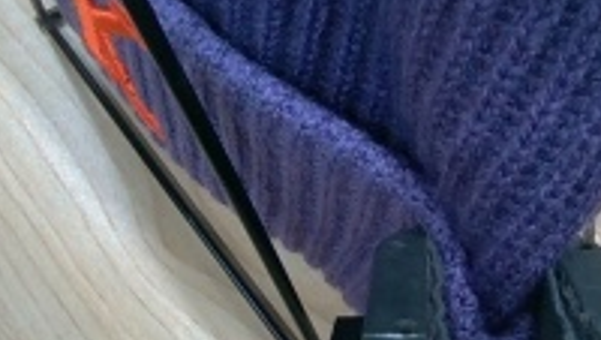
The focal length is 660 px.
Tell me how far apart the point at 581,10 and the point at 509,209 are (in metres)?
0.02

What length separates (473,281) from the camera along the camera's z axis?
0.272ft

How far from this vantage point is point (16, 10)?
0.870 feet

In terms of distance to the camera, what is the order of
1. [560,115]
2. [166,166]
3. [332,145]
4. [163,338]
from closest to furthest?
1. [560,115]
2. [332,145]
3. [163,338]
4. [166,166]

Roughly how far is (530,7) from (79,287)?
184 mm

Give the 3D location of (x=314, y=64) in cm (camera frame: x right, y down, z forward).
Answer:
(0.2, -1.4, 9.3)

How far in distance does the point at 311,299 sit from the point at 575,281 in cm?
14.0

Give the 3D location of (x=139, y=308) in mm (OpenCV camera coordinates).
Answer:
(-49, 43, 212)

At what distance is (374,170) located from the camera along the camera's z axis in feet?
0.29

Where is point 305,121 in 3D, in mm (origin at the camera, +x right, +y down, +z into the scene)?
(1, -6, 91)

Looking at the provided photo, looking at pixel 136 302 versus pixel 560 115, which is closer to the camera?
pixel 560 115

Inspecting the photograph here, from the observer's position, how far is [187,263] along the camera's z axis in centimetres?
21.7

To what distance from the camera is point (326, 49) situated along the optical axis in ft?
0.31

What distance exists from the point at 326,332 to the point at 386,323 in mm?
138

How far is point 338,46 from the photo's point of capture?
0.323 ft

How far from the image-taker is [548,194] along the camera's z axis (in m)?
0.07

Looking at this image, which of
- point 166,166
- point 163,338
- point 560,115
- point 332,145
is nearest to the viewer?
point 560,115

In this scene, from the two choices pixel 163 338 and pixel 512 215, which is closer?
pixel 512 215

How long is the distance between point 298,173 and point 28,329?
5.71 inches

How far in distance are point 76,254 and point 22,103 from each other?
6.0 centimetres

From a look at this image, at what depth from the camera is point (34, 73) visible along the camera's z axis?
0.828 feet

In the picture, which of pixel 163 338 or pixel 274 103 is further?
pixel 163 338

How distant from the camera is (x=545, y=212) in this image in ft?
0.24
